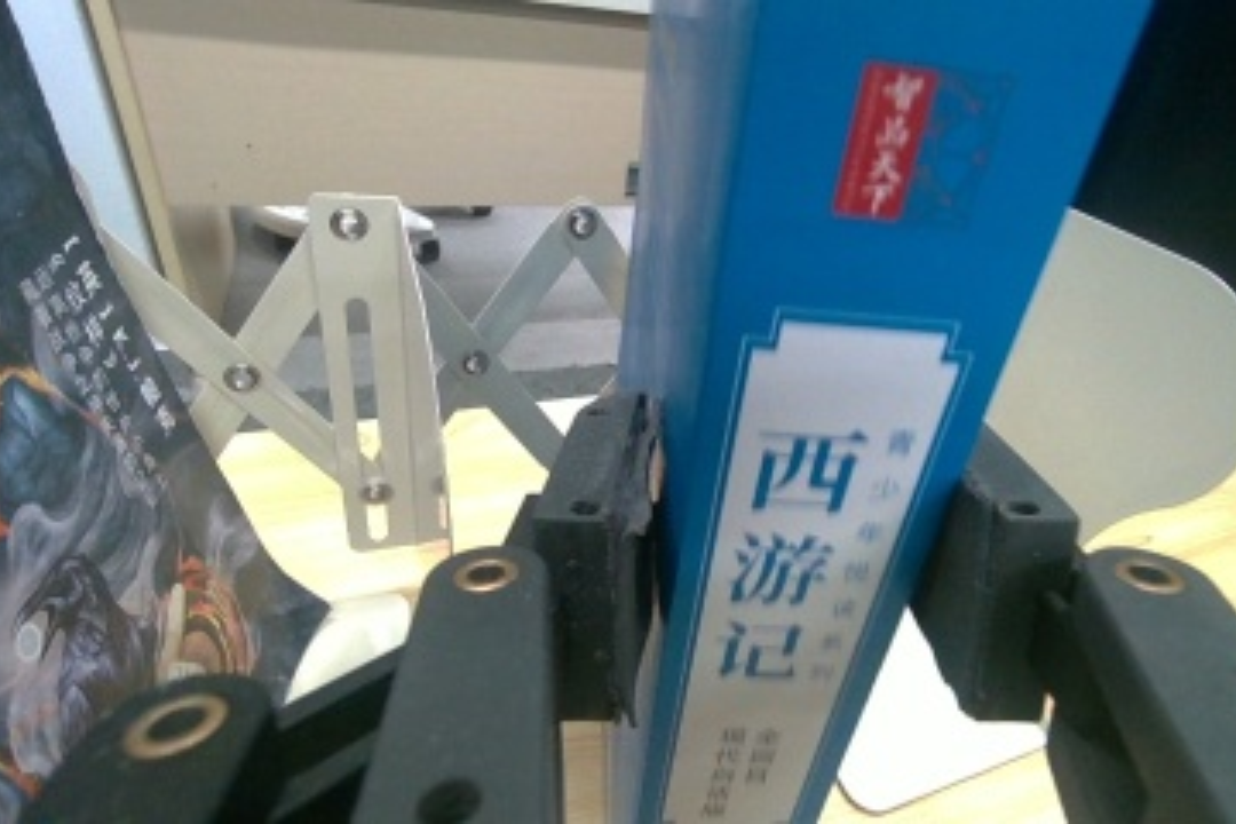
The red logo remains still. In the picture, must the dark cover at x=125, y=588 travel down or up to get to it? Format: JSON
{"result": "up"}

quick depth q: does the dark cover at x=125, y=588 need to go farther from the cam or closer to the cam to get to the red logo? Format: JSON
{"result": "closer"}

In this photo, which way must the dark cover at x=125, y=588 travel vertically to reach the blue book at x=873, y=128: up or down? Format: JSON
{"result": "up"}

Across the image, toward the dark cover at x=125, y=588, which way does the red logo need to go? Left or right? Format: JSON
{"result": "left"}

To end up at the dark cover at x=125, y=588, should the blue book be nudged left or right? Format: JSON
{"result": "left"}

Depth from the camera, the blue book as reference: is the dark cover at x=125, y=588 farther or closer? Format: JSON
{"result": "farther"}

